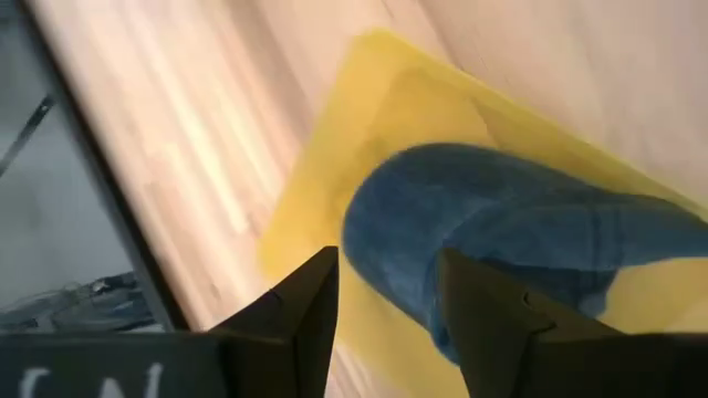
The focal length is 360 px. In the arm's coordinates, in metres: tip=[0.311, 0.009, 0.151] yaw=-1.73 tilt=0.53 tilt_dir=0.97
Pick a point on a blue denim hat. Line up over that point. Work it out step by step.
Blue denim hat: pixel (458, 197)
Where the gripper would land: (460, 217)
Offset right in the image: about -0.004 m
Offset up in the image: about 0.010 m
Image right, in the arm's axes = (cos(yaw), sin(yaw)) = (cos(-1.73), sin(-1.73)) = (-0.159, -0.987)
Image up, in the arm's axes = (-sin(yaw), cos(yaw)) = (0.987, -0.159)
Move = offset right * image right + offset up * image up = -0.004 * (-0.159, -0.987) + 0.010 * (0.987, -0.159) = (0.011, 0.002) m
Target = tip + move = (0.311, 0.009) + (0.011, 0.002) = (0.322, 0.011) m
Distance to move = sqrt(0.011^2 + 0.002^2) = 0.011 m
Lined up before moving (within 0.02 m)? 0.011 < 0.02, so yes
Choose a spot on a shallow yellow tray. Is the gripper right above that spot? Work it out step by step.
Shallow yellow tray: pixel (406, 103)
Where the gripper would land: (460, 217)
Offset right in the image: about -0.055 m
Offset up in the image: about 0.071 m
Image right, in the arm's axes = (cos(yaw), sin(yaw)) = (cos(-1.73), sin(-1.73)) = (-0.159, -0.987)
Image up, in the arm's axes = (-sin(yaw), cos(yaw)) = (0.987, -0.159)
Move = offset right * image right + offset up * image up = -0.055 * (-0.159, -0.987) + 0.071 * (0.987, -0.159) = (0.079, 0.043) m
Target = tip + move = (0.311, 0.009) + (0.079, 0.043) = (0.390, 0.052) m
Distance to move = sqrt(0.079^2 + 0.043^2) = 0.090 m
Lined up (within 0.02 m)? 0.090 >= 0.02, so no
